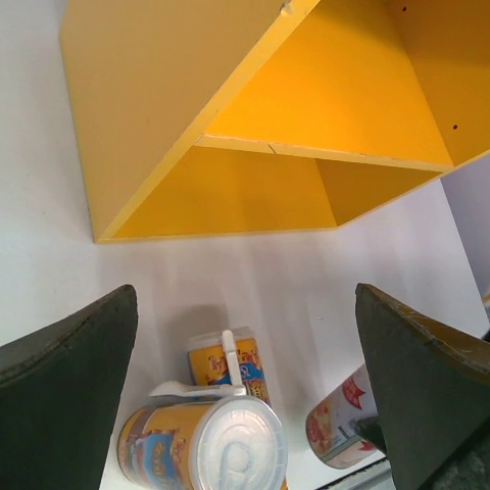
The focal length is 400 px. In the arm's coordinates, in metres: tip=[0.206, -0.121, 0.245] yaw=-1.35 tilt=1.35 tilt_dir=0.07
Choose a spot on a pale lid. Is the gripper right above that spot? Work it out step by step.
Pale lid: pixel (238, 453)
Spot straight below the gripper: (86, 367)
Error right in the picture ≈ 0.062 m
Error up in the picture ≈ -0.060 m
Picture right, in the arm's axes = (cos(yaw), sin(yaw)) = (cos(-1.35), sin(-1.35)) = (0.219, -0.976)
Picture up, in the arm's axes = (-sin(yaw), cos(yaw)) = (0.976, 0.219)
Move = error right · picture right + error up · picture up = 0.062 · (0.219, -0.976) + (-0.060) · (0.976, 0.219) = (-0.045, -0.074) m
Goal = tip + move = (0.206, -0.121) + (-0.045, -0.074) = (0.161, -0.195) m
Length of the move = √((-0.045)² + (-0.074)²) = 0.087 m
Lined up (within 0.02 m)? 0.087 ≥ 0.02, so no
